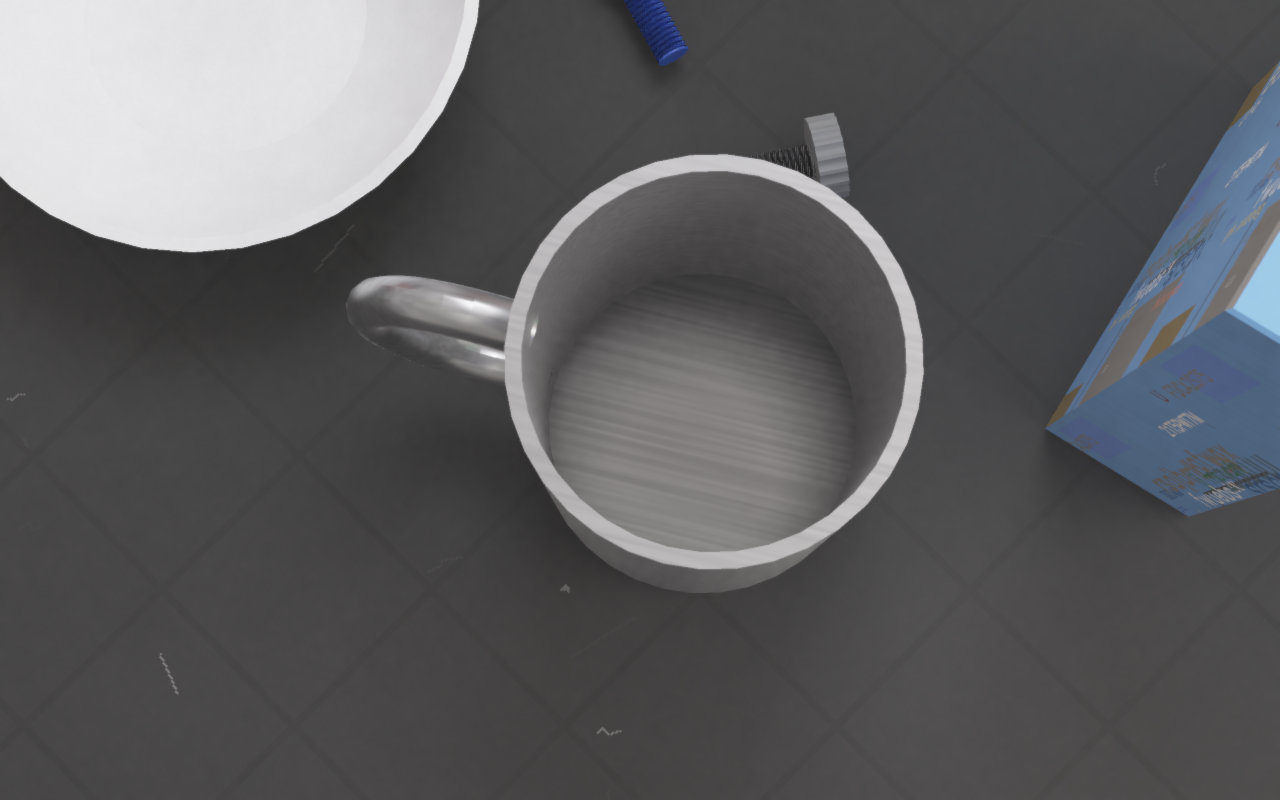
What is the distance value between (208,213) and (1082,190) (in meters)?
0.20

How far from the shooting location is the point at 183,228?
490 millimetres

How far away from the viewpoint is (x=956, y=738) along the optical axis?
50.1 centimetres

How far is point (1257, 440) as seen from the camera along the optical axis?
1.340ft

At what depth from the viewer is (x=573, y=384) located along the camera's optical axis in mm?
508

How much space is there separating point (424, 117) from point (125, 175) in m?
0.07

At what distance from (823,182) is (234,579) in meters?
0.16

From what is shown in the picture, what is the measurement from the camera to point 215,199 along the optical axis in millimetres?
503

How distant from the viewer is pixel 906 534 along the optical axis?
0.51 m

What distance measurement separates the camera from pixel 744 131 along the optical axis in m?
0.52

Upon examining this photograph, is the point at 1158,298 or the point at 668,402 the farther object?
the point at 668,402

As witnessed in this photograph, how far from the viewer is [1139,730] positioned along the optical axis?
19.73 inches

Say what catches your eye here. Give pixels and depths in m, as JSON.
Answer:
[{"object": "mug", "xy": [689, 365], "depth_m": 0.508}]

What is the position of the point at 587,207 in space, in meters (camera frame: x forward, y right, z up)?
(0.407, -0.009, 0.035)

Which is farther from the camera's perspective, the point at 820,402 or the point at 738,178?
the point at 820,402

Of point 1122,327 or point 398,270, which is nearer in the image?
point 1122,327

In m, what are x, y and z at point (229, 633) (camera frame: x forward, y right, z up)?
(0.505, -0.091, -0.052)

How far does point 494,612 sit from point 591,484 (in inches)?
1.41
